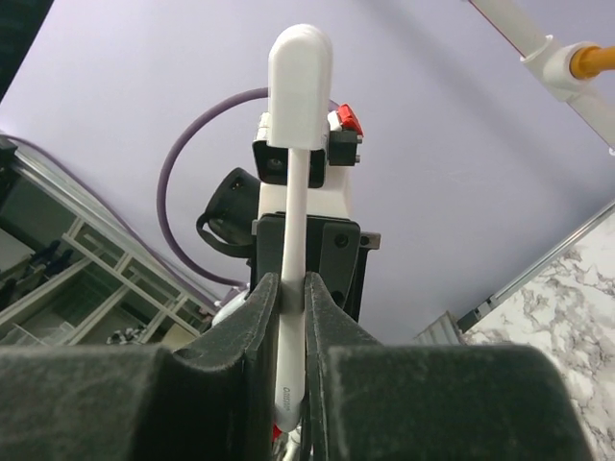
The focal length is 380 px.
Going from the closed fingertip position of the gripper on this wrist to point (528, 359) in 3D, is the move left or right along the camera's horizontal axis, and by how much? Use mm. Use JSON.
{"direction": "right", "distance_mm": 25}

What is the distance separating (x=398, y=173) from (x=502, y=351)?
0.661m

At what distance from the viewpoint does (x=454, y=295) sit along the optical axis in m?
0.751

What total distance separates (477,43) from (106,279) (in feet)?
8.639

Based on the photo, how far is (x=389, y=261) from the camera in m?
0.737

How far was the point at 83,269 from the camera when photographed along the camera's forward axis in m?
2.510

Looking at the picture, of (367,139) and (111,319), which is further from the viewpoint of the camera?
(111,319)

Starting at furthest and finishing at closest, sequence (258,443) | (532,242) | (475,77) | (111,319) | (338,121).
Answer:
(111,319)
(532,242)
(475,77)
(338,121)
(258,443)

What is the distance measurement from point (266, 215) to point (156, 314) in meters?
2.648

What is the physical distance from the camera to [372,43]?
59.3cm

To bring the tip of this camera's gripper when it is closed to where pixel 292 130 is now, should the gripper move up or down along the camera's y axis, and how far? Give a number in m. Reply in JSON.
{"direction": "up", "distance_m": 0.050}

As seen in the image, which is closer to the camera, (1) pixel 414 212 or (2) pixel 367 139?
(2) pixel 367 139

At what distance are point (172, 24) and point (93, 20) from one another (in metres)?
0.134

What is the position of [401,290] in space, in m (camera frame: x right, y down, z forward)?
(0.183, 0.116, 0.760)

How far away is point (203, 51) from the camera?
61.1 cm

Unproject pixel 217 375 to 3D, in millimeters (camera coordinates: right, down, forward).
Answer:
(-12, 19, 49)

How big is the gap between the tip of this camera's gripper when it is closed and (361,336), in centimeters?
6.7

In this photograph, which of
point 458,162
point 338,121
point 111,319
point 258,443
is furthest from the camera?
point 111,319

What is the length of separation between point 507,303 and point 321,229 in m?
0.558

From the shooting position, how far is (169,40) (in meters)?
0.609

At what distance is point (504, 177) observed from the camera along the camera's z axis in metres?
0.654

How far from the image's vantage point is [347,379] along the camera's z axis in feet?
0.106

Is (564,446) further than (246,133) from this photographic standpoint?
No

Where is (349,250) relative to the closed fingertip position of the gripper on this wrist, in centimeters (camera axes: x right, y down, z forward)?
(2.8, -1.0, 6.4)

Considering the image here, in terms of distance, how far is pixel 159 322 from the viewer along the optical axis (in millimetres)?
2554

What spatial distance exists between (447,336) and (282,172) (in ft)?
2.023

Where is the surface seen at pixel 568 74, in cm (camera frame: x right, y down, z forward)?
(24.3, -15.0, 35.0)
